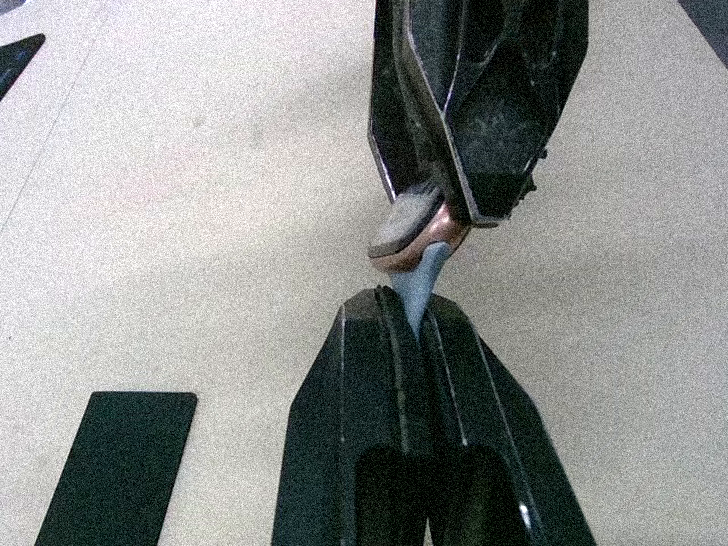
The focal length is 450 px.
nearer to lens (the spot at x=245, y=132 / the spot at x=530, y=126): The spot at x=530, y=126.
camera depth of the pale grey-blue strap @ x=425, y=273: 8 cm.
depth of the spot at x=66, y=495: 18 cm.
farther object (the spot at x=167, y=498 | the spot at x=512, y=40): The spot at x=167, y=498.
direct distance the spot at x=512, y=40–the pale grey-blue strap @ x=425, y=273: 4 cm.
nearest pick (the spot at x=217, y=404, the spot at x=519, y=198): The spot at x=519, y=198.
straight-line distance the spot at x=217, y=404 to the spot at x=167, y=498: 4 cm.
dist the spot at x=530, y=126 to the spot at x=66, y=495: 21 cm.
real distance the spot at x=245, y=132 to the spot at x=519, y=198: 23 cm.
